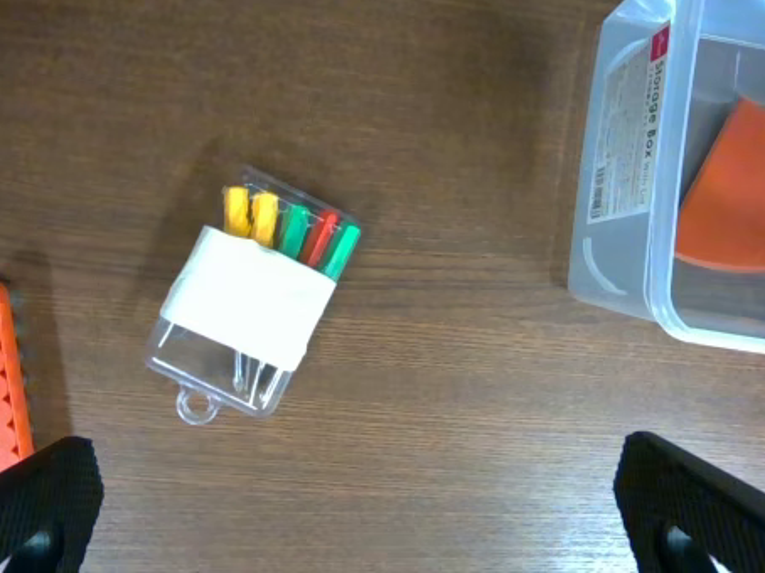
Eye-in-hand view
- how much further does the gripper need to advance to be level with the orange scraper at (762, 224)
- about 217 millimeters
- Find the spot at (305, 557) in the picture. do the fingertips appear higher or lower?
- higher
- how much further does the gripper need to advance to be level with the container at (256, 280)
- about 163 millimeters
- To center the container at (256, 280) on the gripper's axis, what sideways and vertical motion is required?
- left: 50 millimeters; down: 47 millimeters
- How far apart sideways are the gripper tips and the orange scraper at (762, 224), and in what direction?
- right: 227 millimeters
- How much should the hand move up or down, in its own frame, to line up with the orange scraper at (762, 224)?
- down: 39 millimeters
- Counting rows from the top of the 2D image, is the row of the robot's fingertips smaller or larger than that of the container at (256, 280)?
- larger
